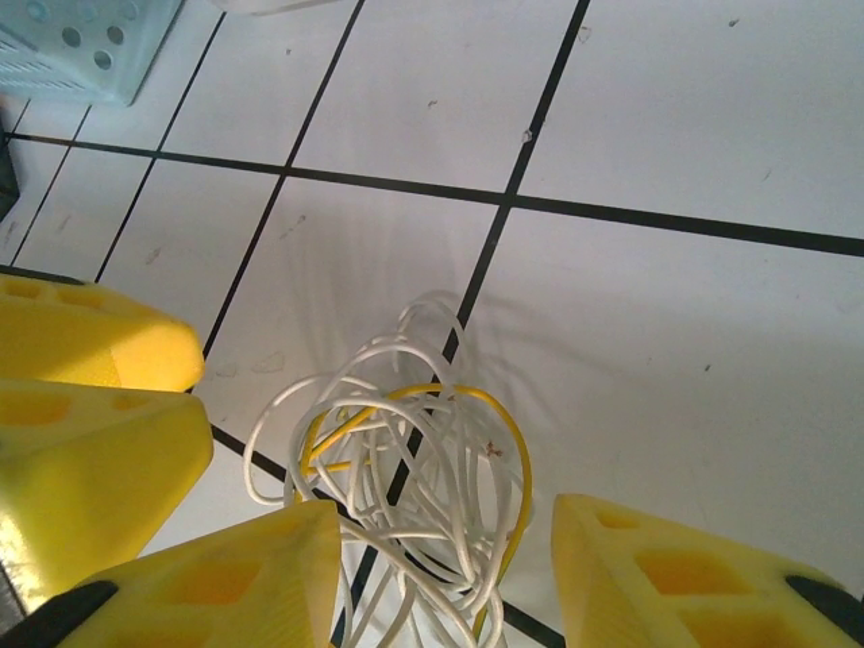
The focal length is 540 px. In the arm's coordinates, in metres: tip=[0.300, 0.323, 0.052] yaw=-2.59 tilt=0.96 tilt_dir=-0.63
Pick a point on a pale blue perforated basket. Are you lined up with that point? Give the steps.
Pale blue perforated basket: at (83, 50)
Where the gripper would land, going straight down: (520, 532)
Offset right in the picture ≈ -0.197 m
Offset up in the picture ≈ 0.229 m
Picture right, in the arm's axes = (cos(yaw), sin(yaw)) = (cos(-2.59), sin(-2.59)) = (-0.852, -0.524)
Picture up, in the arm's axes = (-sin(yaw), cos(yaw)) = (0.524, -0.852)
Move = offset right · picture right + offset up · picture up = -0.197 · (-0.852, -0.524) + 0.229 · (0.524, -0.852) = (0.288, -0.092) m
Target = tip + move = (0.300, 0.323) + (0.288, -0.092) = (0.588, 0.231) m
Distance to move = √(0.288² + (-0.092)²) = 0.302 m
Lined up (within 0.02 m)? 0.302 ≥ 0.02, so no
